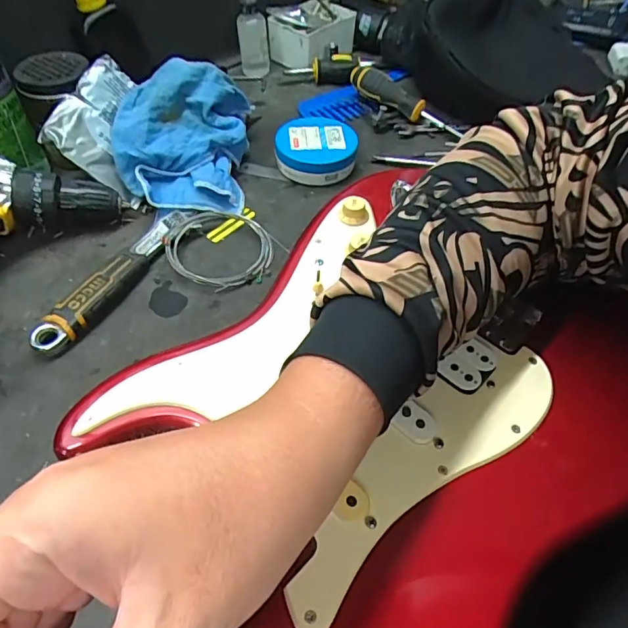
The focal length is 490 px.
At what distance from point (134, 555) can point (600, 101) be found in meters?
0.322

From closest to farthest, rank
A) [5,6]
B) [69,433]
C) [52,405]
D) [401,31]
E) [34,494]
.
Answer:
[34,494] < [69,433] < [52,405] < [5,6] < [401,31]

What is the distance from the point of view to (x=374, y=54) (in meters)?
0.667

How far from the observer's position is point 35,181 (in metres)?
0.416

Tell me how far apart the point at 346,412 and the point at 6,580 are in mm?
124

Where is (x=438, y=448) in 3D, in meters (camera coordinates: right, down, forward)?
(0.071, 0.076, 0.279)

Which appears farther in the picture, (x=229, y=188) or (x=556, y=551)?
(x=229, y=188)

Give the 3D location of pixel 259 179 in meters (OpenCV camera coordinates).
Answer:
(-0.056, -0.141, 0.513)

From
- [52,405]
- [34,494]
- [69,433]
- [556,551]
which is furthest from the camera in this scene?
[52,405]

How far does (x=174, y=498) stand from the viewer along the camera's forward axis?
158mm

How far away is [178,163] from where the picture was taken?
466mm

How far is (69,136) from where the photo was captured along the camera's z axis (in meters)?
0.452

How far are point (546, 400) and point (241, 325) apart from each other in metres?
0.200

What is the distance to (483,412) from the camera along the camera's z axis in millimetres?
294

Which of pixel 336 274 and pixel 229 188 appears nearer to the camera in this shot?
pixel 336 274

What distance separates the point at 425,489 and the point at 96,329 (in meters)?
0.268

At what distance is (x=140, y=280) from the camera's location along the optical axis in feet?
1.358

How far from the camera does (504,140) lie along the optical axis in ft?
1.002

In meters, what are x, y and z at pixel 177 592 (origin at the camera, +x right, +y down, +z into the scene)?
(-0.042, 0.085, 0.150)

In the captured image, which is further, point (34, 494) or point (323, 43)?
point (323, 43)

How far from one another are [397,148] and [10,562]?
1.733 feet

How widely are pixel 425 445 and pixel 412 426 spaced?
1.3cm

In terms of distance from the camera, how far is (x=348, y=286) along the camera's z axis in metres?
0.241
